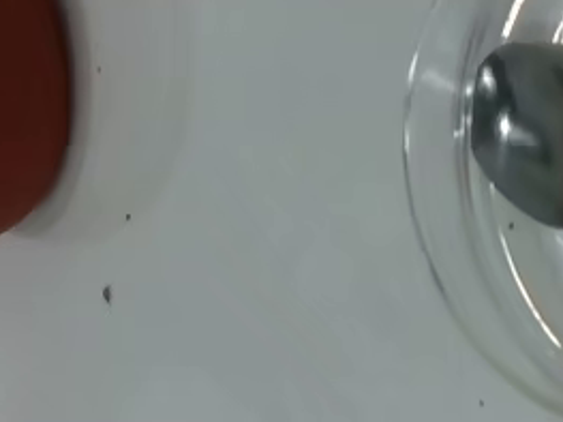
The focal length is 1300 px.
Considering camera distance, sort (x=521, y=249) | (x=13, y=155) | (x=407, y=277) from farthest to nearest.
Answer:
(x=13, y=155), (x=407, y=277), (x=521, y=249)

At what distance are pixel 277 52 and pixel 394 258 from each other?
5.2 centimetres

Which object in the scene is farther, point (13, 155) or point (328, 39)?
point (13, 155)

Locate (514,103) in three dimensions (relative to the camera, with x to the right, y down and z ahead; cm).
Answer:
(3.8, -1.7, 21.0)

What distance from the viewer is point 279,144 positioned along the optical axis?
269 mm

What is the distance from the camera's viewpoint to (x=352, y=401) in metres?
0.257

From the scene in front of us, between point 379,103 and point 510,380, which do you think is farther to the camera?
point 379,103

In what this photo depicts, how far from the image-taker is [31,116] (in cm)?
32.7

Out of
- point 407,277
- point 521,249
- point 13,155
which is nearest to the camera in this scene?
point 521,249

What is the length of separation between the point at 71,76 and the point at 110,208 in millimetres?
37

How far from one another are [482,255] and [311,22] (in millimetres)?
62

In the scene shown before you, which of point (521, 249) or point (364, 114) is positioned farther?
point (364, 114)

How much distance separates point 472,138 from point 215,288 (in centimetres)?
9.6

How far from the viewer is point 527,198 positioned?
8.20 inches

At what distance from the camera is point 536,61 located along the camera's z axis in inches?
8.06

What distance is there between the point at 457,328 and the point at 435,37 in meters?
0.052

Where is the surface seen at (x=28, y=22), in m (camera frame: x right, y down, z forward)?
(-0.062, -0.046, 0.325)

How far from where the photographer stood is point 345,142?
9.91 inches

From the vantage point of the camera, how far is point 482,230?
8.80 inches

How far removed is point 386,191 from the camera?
0.243 meters

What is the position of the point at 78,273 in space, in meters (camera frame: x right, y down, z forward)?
(-0.053, 0.016, 0.345)

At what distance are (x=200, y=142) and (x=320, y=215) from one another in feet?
0.146

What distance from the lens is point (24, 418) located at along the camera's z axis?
0.381m
